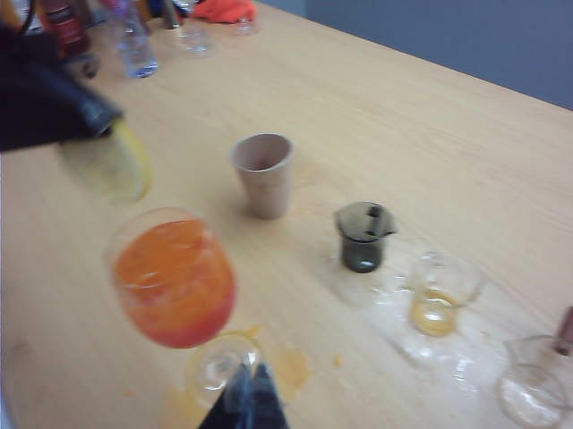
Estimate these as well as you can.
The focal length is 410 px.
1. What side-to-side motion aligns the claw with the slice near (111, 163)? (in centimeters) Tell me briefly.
Approximately 10.1 centimeters to the left.
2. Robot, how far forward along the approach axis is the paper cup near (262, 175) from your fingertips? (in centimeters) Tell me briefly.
I'd say 35.9 centimeters.
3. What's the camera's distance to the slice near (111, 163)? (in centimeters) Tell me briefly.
About 24.2 centimeters.
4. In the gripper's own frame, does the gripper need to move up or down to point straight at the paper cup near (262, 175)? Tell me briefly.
It's down in the gripper's frame.
